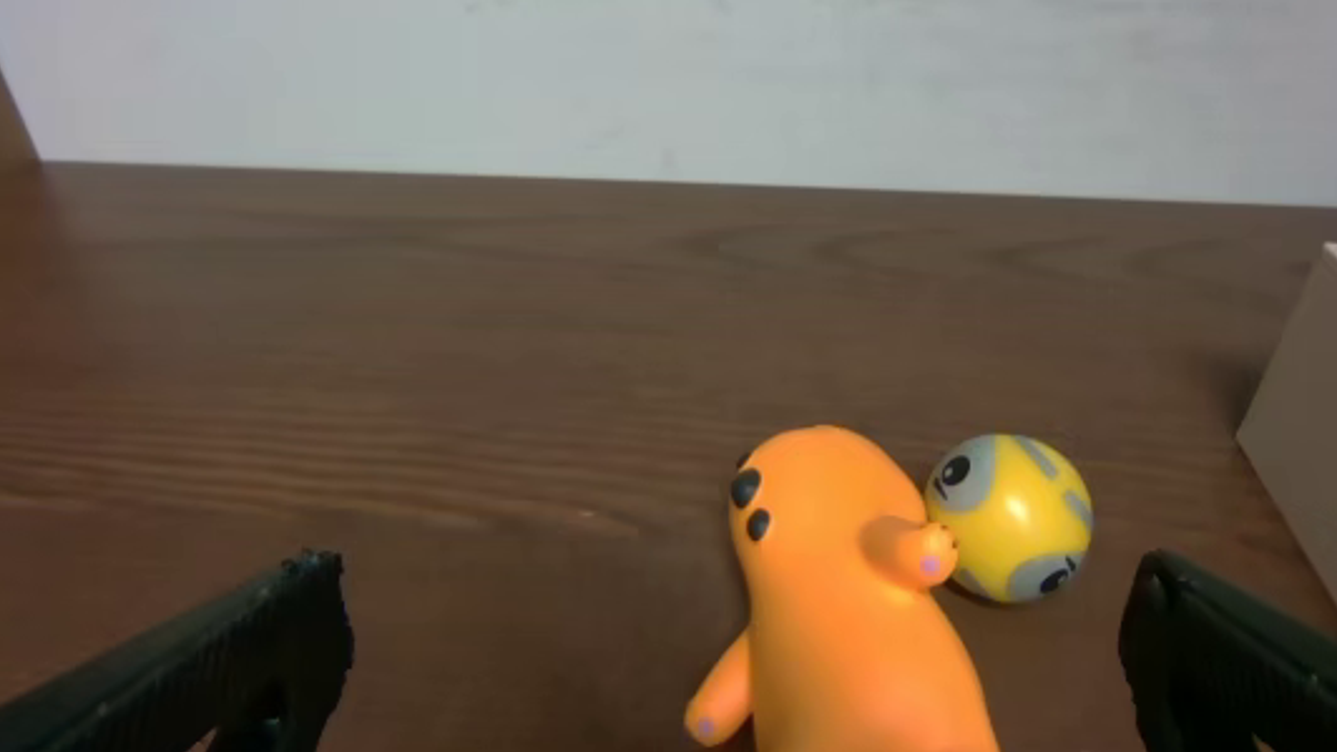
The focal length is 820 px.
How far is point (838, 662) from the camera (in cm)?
21.0
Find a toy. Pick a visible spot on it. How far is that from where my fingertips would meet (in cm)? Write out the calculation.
Where the fingertips would meet: at (715, 600), depth ≈ 9.5 cm
Toy: at (1006, 489), depth ≈ 28.1 cm
Ahead = object depth − fingertip depth = 28.1 − 9.5 = 18.6 cm
Right of the fingertips ≈ 9.8 cm
Down from the fingertips ≈ 2.7 cm
Straight-line distance = √(ahead² + right² + down²) = √(18.6² + 9.8² + 2.7²) = 21.2 cm
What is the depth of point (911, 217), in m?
0.573
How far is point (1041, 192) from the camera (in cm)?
61.2
